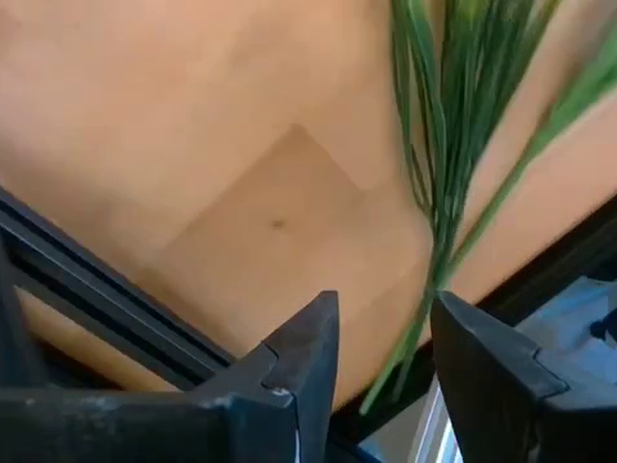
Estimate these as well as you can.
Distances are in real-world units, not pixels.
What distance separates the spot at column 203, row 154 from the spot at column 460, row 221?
approx. 5.4 inches
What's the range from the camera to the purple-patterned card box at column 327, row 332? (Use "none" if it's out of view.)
none
